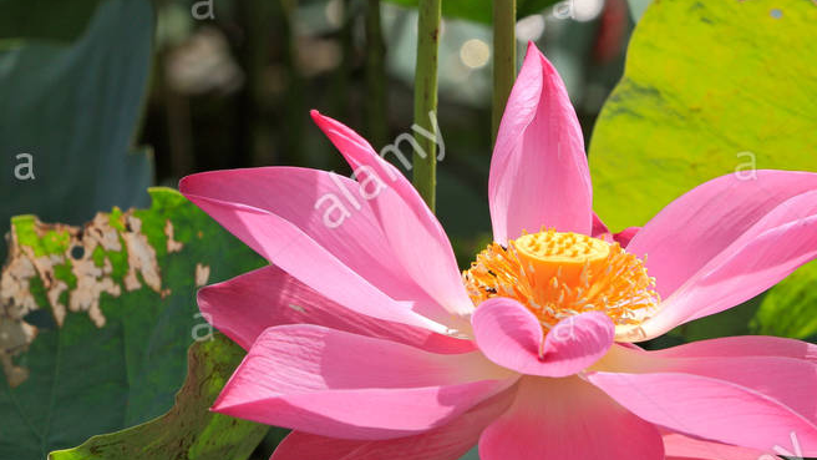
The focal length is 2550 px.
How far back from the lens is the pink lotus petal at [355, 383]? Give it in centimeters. 72.6 cm.
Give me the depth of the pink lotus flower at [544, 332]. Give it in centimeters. 77.7 cm.
